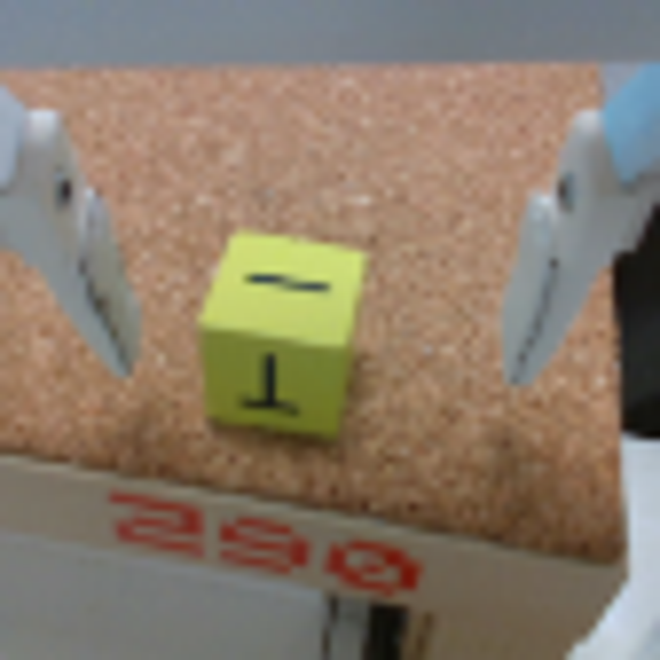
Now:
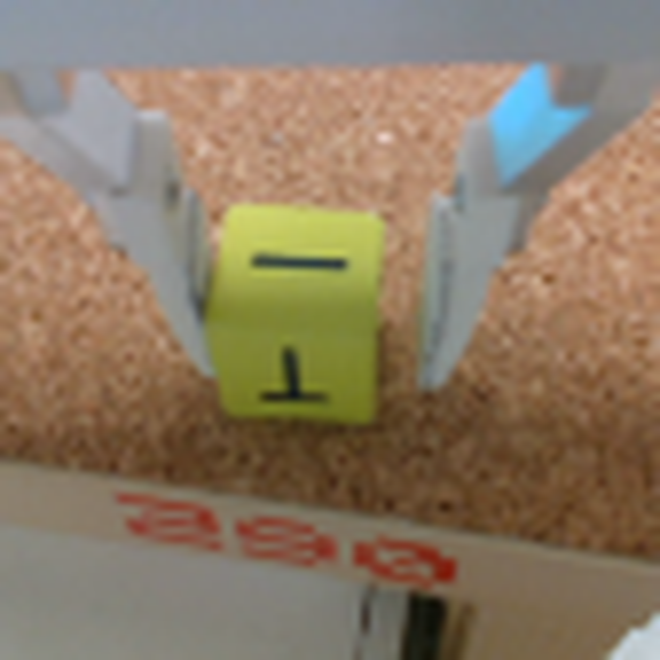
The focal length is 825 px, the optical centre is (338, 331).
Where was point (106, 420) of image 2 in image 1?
[105, 424]
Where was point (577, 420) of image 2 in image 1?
[531, 439]
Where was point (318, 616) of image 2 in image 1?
[283, 648]
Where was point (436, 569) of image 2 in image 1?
[401, 574]
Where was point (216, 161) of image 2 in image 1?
[215, 209]
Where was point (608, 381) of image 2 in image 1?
[560, 407]
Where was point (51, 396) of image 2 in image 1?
[56, 401]
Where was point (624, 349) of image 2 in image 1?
[571, 381]
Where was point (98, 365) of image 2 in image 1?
[100, 376]
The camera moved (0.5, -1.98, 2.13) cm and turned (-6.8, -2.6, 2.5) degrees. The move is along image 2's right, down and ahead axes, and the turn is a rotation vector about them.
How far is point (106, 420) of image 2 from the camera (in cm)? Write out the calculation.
Match in image 1: (105, 424)
Lens distortion: small
Without the rotation = (105, 424) rotated by (6.8, 2.6, -2.5) degrees = (148, 334)
Shift in y = 334 - 420 = -86 px
Pixels from centre = 334 - 331 = 3 px
Depth = (focal length * move down - pixels from centre * move ahead) / shift = (825 * (-1.98) - 3 * 2.13) / (-86) = (-1633.5 - 6.39) / (-86) = -1639.89 / (-86) = 19.1 cm
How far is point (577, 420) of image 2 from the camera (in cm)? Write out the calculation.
Match in image 1: (531, 439)
Lens distortion: small
Without the rotation = (531, 439) rotated by (6.8, 2.6, -2.5) degrees = (572, 332)
Shift in y = 332 - 420 = -88 px
Pixels from centre = 332 - 331 = 1 px
Depth = (focal length * move down - pixels from centre * move ahead) / shift = (825 * (-1.98) - 1 * 2.13) / (-88) = (-1633.5 - 2.13) / (-88) = -1635.63 / (-88) = 18.6 cm
